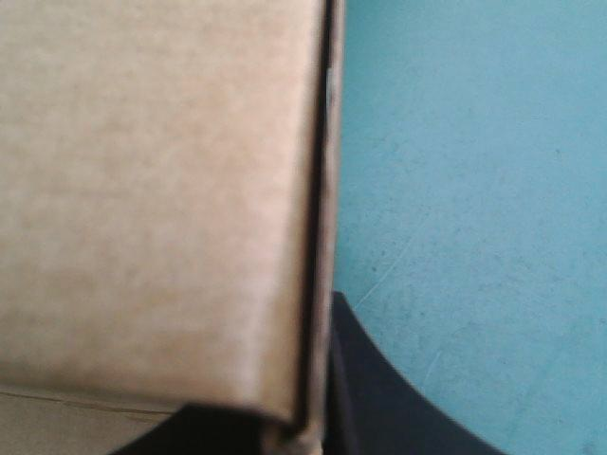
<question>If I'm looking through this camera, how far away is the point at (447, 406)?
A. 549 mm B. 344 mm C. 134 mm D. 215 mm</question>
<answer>D</answer>
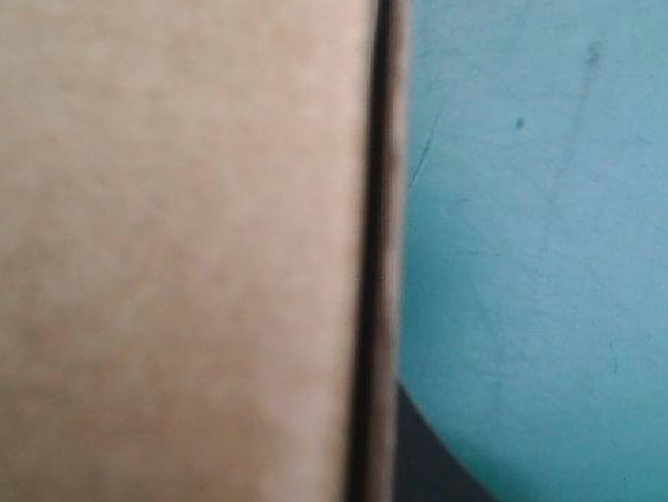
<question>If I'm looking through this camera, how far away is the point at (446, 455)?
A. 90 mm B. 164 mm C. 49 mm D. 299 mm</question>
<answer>A</answer>
